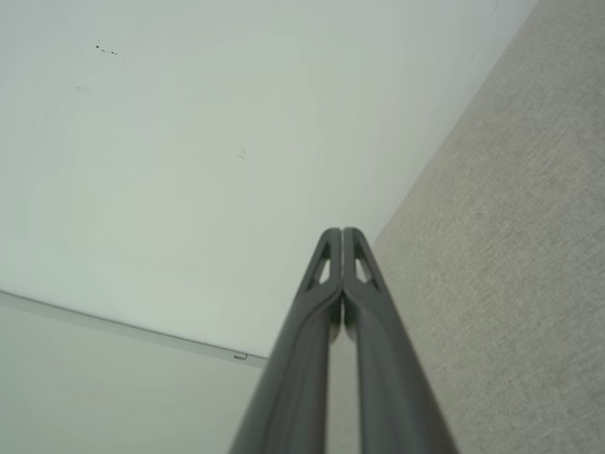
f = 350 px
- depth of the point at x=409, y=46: 49.9 centimetres.
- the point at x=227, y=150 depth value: 65.2 centimetres.
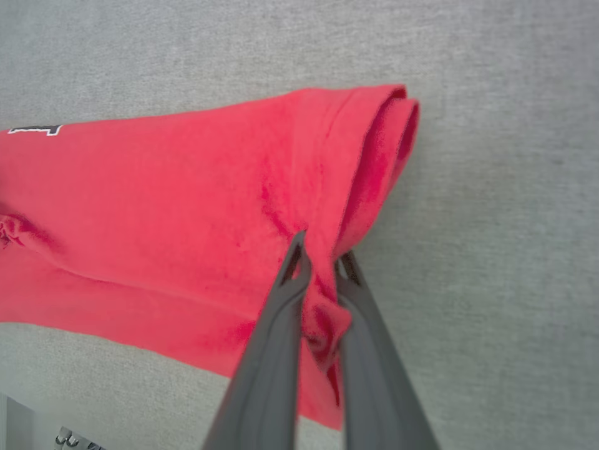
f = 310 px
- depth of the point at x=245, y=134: 15.9 centimetres.
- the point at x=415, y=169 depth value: 13.7 centimetres.
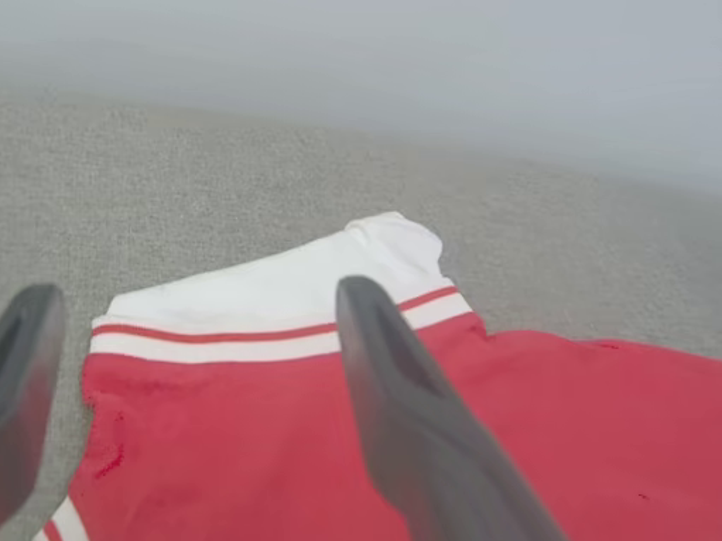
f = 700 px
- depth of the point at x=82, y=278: 27.0 centimetres.
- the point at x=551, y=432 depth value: 31.3 centimetres.
